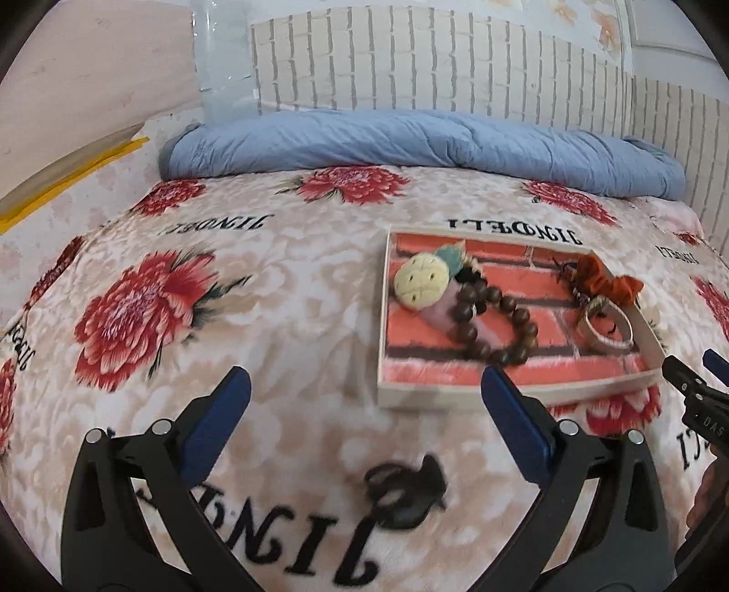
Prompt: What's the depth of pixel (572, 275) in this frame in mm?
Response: 299

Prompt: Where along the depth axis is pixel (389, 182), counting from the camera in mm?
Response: 614

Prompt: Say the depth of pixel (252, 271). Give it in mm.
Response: 346

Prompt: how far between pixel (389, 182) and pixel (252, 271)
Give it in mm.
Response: 403

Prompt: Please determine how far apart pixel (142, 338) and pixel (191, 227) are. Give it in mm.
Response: 306

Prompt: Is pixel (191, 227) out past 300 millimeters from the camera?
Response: yes

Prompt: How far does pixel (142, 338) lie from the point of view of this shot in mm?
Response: 248

